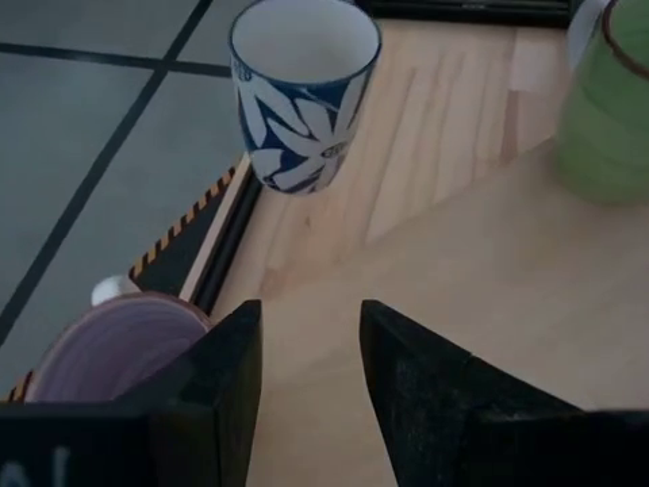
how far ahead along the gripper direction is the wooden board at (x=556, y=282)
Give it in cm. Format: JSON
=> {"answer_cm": 14.1}
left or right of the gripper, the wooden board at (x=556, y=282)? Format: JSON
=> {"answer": "right"}
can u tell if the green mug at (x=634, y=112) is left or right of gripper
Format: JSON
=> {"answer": "right"}
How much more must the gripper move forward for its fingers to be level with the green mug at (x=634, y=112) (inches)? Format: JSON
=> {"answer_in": 4.9}
